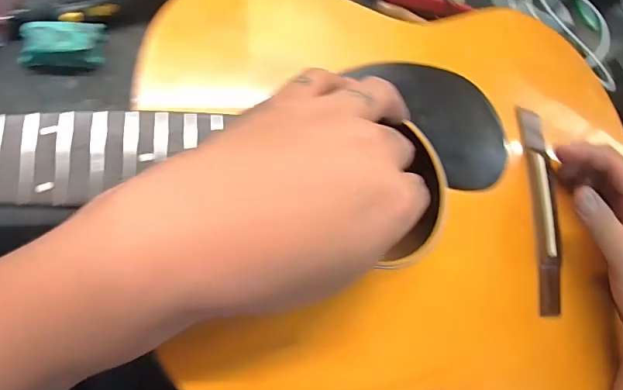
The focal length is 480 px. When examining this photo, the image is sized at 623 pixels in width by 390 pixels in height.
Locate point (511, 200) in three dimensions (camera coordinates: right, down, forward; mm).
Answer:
(146, -3, 323)

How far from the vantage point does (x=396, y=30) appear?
1.067ft

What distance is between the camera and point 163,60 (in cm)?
25.6

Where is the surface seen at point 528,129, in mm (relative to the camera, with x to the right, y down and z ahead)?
(173, -57, 344)

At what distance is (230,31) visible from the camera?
0.896 feet

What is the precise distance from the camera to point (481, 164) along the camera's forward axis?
1.371 feet

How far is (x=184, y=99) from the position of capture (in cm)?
25.3

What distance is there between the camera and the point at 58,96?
314mm

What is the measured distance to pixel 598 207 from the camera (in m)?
0.295

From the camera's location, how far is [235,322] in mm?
230

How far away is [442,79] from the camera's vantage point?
38.2cm
